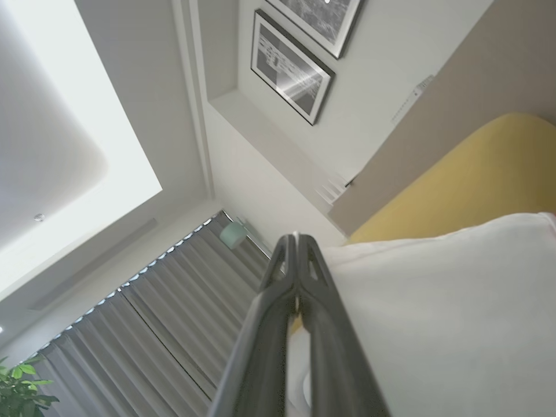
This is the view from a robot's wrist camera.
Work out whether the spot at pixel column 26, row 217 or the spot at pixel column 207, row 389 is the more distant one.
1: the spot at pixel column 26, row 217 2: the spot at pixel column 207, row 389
2
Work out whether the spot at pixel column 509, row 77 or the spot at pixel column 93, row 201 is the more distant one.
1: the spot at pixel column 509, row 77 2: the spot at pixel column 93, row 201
2
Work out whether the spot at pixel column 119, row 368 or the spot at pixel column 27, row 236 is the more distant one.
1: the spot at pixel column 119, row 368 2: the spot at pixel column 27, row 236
1
